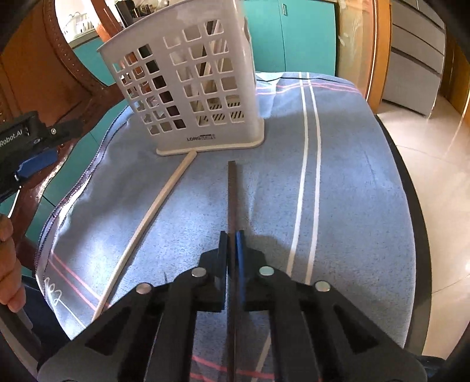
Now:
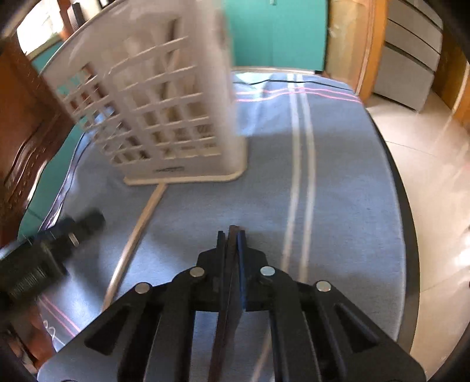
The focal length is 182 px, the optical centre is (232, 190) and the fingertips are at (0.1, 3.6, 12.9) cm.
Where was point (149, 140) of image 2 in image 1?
[187, 109]
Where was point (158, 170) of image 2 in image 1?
[191, 138]
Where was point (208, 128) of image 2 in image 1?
[237, 98]
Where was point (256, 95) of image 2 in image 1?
[271, 89]
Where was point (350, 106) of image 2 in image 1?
[351, 96]
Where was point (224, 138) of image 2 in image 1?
[249, 107]
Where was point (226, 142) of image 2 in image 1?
[250, 111]
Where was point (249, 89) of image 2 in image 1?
[266, 84]
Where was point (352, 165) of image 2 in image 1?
[355, 146]
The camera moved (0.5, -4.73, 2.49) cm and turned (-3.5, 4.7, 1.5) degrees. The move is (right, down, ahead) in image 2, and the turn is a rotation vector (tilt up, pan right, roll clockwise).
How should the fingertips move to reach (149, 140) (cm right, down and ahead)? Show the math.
Same point in image 1: (187, 109)
Lens distortion: too large to triangulate
Depth by eye ≈ 12.2 cm
Right of the camera ≈ -6.2 cm
Down from the camera ≈ -3.8 cm
From the fingertips = (right, down, depth) − fingertips = (-6.2, -3.8, 12.2) − (0.1, 3.6, 12.9) = (-6.3, -7.4, -0.7) cm
If I closed now, would that point be between the fingertips? no
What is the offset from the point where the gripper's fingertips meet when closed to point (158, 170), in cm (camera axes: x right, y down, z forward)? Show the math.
Same point in image 1: (191, 138)
Lens distortion: small
Corrected for the turn = (191, 138) rotated by (3.5, -4.7, -1.5) degrees = (172, 126)
Disparity in y = 126 − 170 = -44 px
Pixels from centre = 126 − 190 = -64 px
Depth = (focal length × move down − pixels from centre × move ahead) ÷ disparity = (182 × (-4.73) − (-64) × 2.49) ÷ (-44) = (-860.86 − (-159.36)) ÷ (-44) = -701.5 ÷ (-44) = 15.9 cm
Right of the camera ≈ -7.0 cm
Down from the camera ≈ -1.9 cm
From the fingertips = (right, down, depth) − fingertips = (-7.0, -1.9, 15.9) − (0.1, 3.6, 12.9) = (-7.1, -5.5, 3.0) cm
If I closed now, would that point be between the fingertips? no
